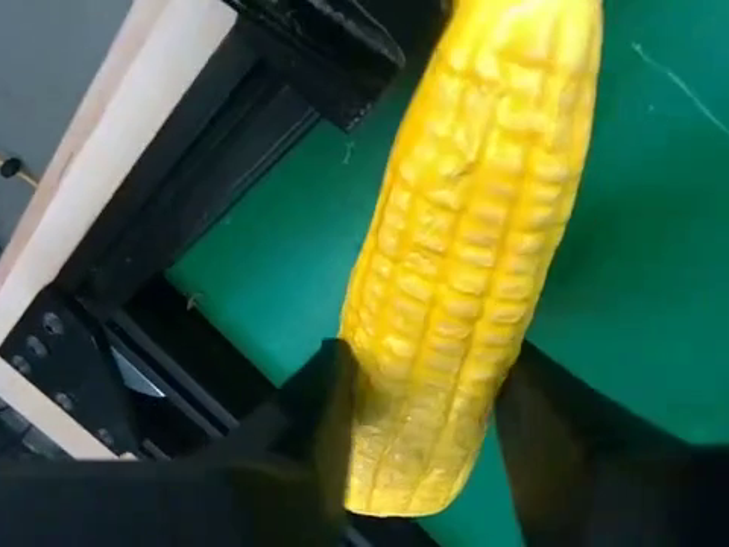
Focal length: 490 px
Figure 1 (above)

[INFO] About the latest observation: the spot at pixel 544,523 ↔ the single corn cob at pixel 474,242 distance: 5 cm
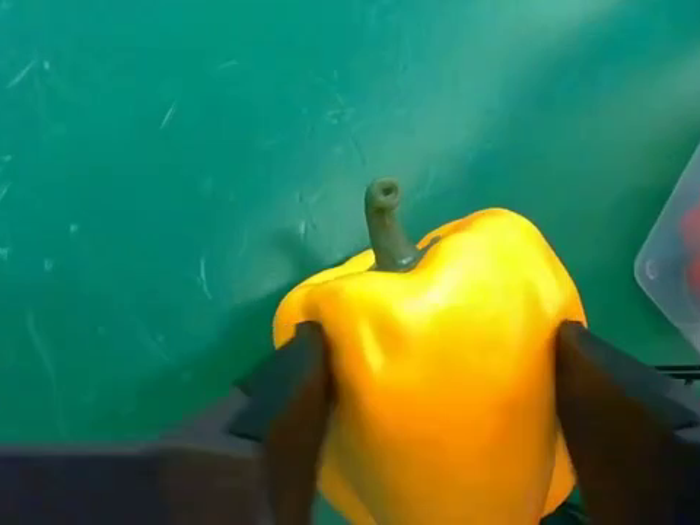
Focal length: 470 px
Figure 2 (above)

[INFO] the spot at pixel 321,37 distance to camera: 13 cm
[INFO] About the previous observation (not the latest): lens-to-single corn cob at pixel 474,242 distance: 8 cm
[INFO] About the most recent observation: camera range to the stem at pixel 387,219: 11 cm
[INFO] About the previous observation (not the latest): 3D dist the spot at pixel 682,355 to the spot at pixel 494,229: 6 cm
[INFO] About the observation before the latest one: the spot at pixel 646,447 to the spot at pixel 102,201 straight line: 14 cm
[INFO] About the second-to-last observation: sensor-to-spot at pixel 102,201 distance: 14 cm
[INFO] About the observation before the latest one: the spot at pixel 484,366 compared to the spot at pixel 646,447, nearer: The spot at pixel 646,447
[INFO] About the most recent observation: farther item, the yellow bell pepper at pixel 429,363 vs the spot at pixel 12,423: The spot at pixel 12,423
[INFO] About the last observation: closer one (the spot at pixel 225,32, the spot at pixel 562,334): The spot at pixel 562,334
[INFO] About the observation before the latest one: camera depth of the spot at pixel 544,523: 7 cm
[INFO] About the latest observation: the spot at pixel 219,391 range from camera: 12 cm
